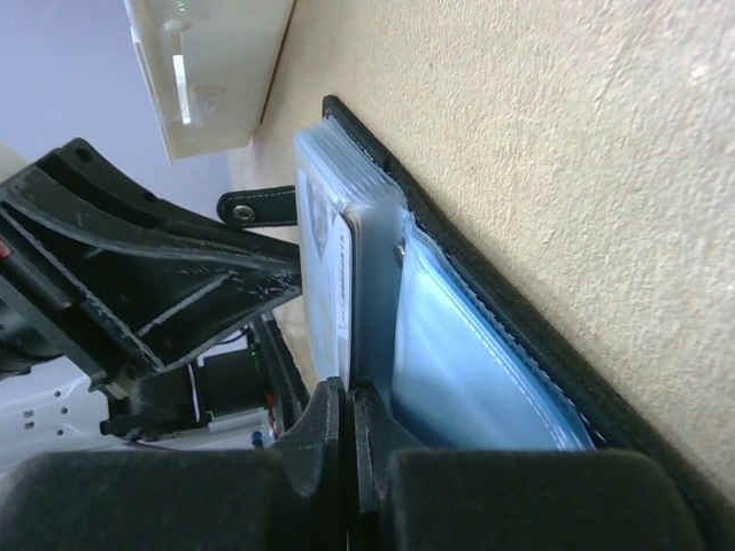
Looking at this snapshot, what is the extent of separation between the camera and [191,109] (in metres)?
0.261

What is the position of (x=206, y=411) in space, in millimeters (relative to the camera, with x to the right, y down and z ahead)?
(-153, 128, 464)

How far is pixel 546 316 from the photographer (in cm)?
8.3

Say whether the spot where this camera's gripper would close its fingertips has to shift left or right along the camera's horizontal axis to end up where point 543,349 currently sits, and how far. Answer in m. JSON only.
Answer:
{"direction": "right", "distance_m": 0.033}

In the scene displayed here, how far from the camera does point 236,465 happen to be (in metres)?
0.033

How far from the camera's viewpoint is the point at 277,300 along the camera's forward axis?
22.1 centimetres

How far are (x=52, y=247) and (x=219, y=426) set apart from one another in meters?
0.325

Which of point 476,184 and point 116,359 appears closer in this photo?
point 476,184

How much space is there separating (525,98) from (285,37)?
0.592 feet

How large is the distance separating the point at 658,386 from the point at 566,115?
39 mm

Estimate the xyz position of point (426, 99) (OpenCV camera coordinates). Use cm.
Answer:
(1.3, -3.9, 11.0)

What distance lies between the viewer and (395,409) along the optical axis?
130 mm

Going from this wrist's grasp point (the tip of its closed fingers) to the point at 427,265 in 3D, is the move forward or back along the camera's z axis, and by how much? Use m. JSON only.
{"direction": "back", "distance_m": 0.043}

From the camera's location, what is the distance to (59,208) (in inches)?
7.36

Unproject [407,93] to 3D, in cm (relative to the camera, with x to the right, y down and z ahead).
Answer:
(0.9, -4.3, 11.9)

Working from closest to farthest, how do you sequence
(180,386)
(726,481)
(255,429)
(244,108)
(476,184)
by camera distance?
(726,481) → (476,184) → (244,108) → (180,386) → (255,429)

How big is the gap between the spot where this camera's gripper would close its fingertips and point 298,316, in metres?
0.205

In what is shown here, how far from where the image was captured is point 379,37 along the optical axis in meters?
0.129

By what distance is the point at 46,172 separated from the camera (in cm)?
20.5

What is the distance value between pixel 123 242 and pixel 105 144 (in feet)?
1.713

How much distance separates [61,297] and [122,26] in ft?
1.757

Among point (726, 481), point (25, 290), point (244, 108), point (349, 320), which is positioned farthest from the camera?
point (244, 108)

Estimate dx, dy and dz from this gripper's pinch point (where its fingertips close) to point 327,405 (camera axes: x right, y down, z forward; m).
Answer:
(-0.004, 0.001, -0.035)

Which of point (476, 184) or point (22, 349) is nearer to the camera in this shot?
point (476, 184)

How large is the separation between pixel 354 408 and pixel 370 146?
7.2 cm

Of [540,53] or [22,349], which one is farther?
[22,349]

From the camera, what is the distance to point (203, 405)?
464mm
